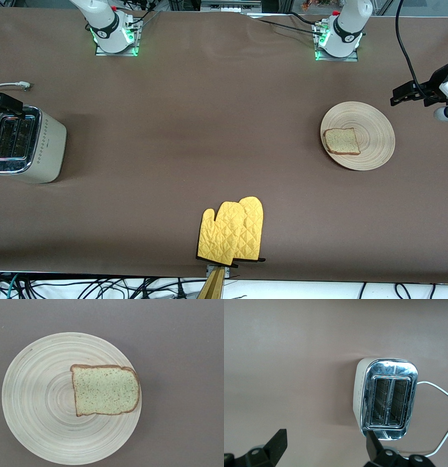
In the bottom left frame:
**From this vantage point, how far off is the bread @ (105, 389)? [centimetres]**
51.6 centimetres

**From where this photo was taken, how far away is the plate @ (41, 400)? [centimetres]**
54.4 centimetres

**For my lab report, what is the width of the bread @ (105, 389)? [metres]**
0.141 metres

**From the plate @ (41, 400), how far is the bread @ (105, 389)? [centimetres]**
15.0 centimetres

